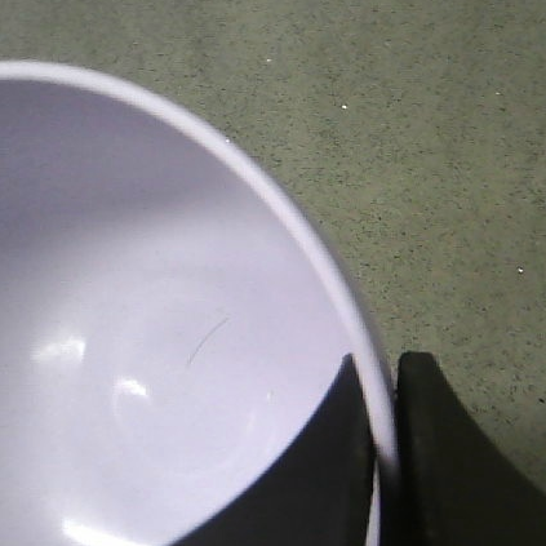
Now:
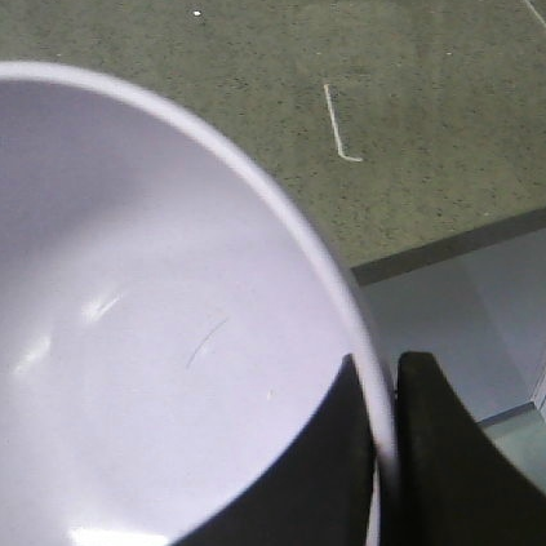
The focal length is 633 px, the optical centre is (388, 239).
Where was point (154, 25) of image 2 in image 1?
[449, 97]
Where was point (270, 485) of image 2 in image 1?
on the gripper
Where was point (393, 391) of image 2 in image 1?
on the gripper
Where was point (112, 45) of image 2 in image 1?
[402, 111]
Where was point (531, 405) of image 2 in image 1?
out of view
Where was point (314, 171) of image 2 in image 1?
out of view
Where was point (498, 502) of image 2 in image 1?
on the gripper
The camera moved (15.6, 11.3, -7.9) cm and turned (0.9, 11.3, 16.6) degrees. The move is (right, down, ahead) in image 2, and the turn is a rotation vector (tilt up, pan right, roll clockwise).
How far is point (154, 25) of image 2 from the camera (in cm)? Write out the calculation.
In image 1: (449, 97)
Lens distortion: small
Without the rotation = (449, 97) rotated by (-0.9, -11.3, -16.6) degrees = (284, 113)
Disparity in x = 284 - 154 = 130 px
Pixels from centre = 284 - 388 = -104 px
Depth = (focal length × move right - pixels from centre × move ahead) / disparity = (633 × 15.6 - (-104) × (-7.9)) / 130 = (9874.8 - 821.6) / 130 = 9053.2 / 130 = 69.6 cm
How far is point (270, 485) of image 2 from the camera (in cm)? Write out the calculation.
In image 1: it moves with the camera, so can't triangulate
Depth by eye ≈ 7.3 cm
